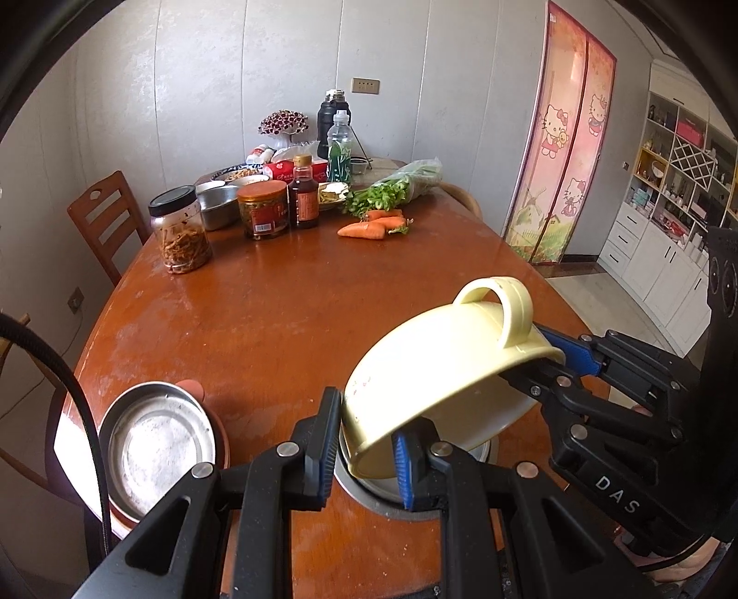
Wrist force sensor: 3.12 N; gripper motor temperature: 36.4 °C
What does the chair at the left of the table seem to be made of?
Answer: Wood
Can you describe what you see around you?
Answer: I'm at a reddish-brown table in a home, with black grippers around a pale yellow handled bowl that is tipped over another container. Toward the far side of the table are jars, bottles, carrots and leafy greens. Behind it are a light grey wall, a pink decorated doorway and white cabinets with shelves.
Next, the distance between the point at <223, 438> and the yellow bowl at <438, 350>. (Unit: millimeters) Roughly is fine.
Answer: 203 mm
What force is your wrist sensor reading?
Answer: My wrist force sensor reads 3.12 N.
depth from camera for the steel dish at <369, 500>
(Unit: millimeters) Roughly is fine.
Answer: 174 mm
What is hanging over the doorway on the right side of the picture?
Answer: It is a pink curtain or screen with cartoon cats on it.
